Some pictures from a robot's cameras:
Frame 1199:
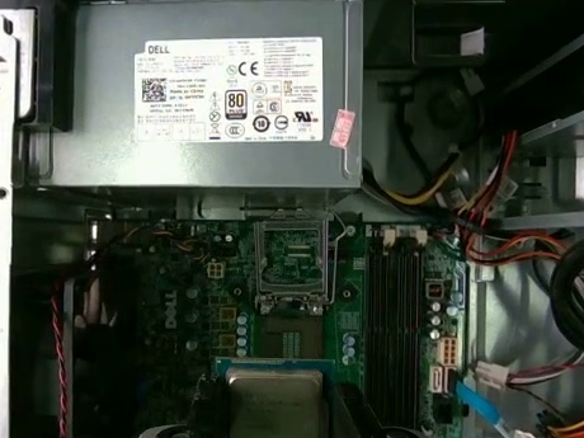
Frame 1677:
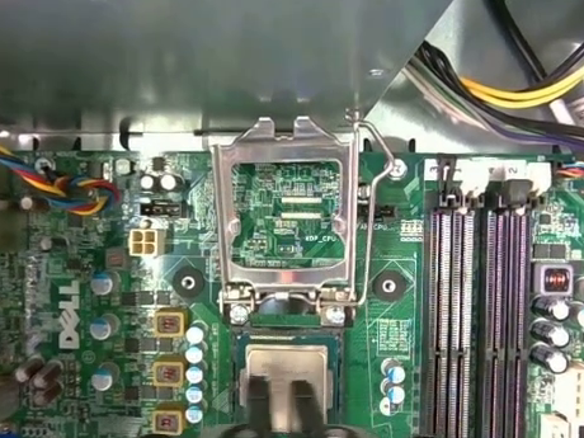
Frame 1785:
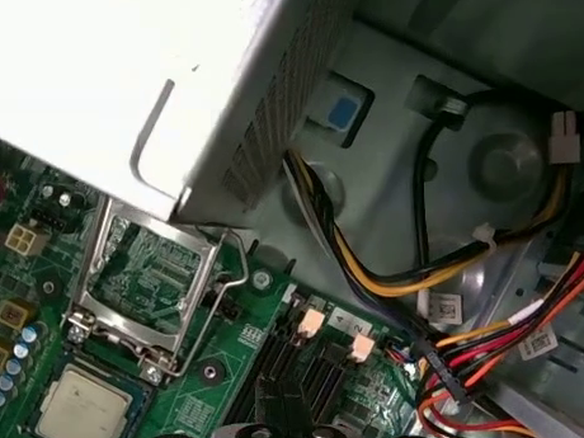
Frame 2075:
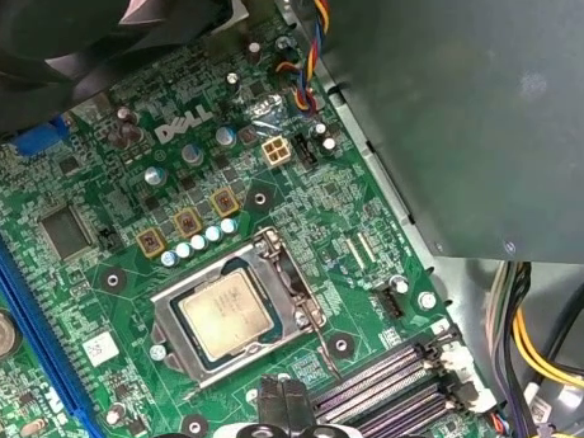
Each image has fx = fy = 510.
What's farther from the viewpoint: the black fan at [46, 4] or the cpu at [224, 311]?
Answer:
cpu
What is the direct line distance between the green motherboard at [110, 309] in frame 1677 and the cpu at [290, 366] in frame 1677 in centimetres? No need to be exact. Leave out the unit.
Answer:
7
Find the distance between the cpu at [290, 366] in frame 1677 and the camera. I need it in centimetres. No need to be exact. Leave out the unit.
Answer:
18
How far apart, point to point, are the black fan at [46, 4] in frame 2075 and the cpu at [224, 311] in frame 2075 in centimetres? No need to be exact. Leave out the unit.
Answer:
14
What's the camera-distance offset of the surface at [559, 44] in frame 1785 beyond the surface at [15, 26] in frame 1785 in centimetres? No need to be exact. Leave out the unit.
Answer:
10
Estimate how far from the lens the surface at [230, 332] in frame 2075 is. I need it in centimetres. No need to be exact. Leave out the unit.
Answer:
22
